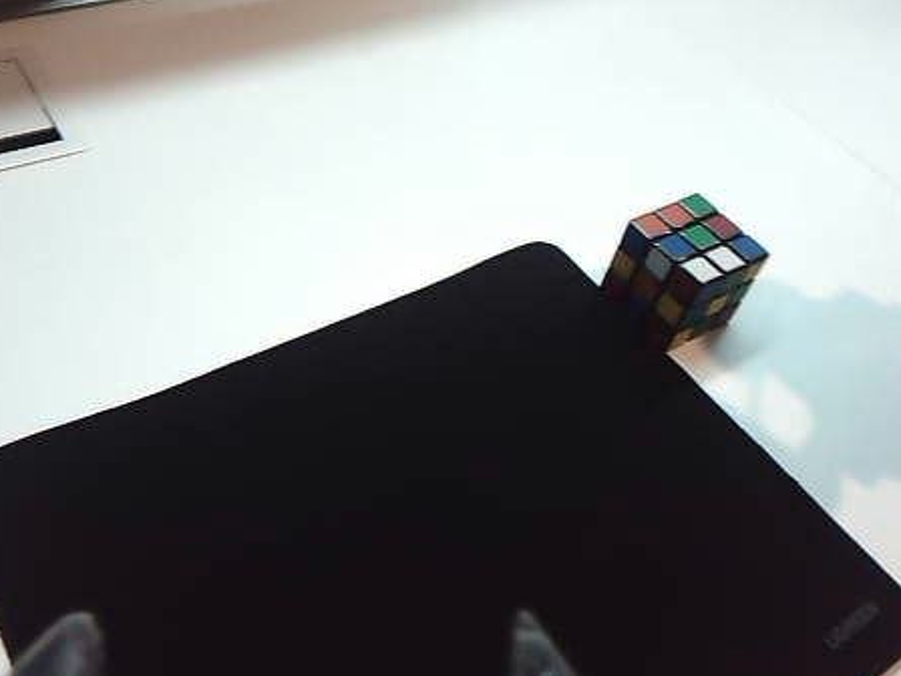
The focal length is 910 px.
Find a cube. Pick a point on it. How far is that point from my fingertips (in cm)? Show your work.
Where the fingertips would meet: at (299, 654), depth ≈ 9.5 cm
Cube: at (682, 270), depth ≈ 49.1 cm
Forward = object depth − fingertip depth = 49.1 − 9.5 = 39.6 cm
Right of the fingertips ≈ 16.7 cm
Down from the fingertips ≈ -4.7 cm
Distance = √(forward² + right² + down²) = √(39.6² + 16.7² + (-4.7)²) = 43.2 cm
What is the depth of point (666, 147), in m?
0.659
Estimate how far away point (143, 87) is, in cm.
62.1
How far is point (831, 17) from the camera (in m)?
0.829
